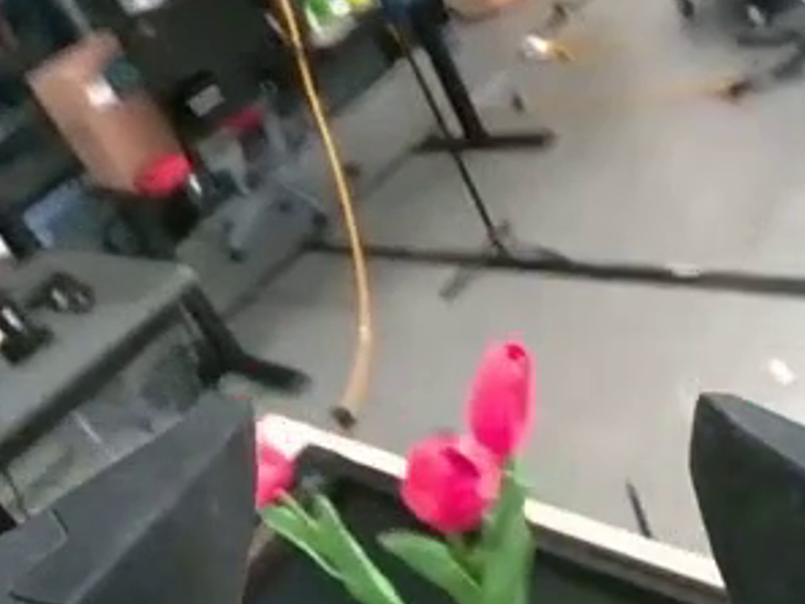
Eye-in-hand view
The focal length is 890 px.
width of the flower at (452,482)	3.4 centimeters.
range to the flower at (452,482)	31.7 centimeters.
